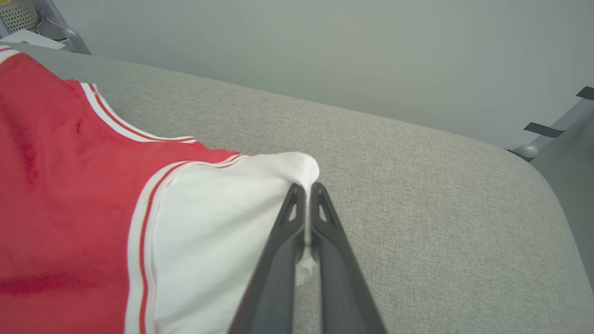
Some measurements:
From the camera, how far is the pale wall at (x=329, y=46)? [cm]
46.0 centimetres
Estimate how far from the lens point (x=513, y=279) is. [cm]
22.0 centimetres
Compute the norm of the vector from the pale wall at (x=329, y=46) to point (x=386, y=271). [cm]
40.3 centimetres
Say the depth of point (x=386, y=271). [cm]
21.3 centimetres
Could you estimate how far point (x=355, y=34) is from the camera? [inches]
16.8 inches
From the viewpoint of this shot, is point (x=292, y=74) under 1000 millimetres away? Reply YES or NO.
YES
